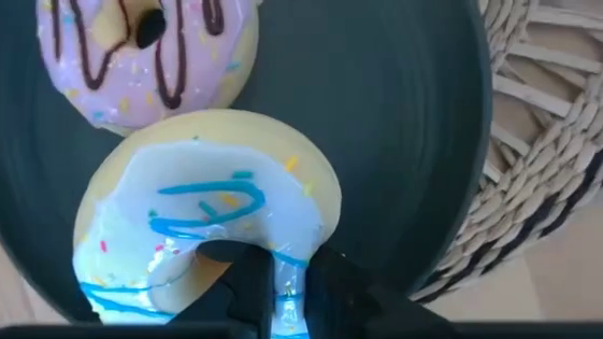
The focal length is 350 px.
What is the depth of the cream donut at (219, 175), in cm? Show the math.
Real span ≈ 6.6 cm
Edge pixels: (84, 196), (316, 248)
Span in the image = √((316 - 84)² + (248 - 196)²) = 238 px
Depth = focal length × real span / span in the image = 350 × 6.6 / 238 = 9.7 cm
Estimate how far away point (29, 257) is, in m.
0.15
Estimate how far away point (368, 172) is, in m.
0.14
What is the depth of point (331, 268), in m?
0.08
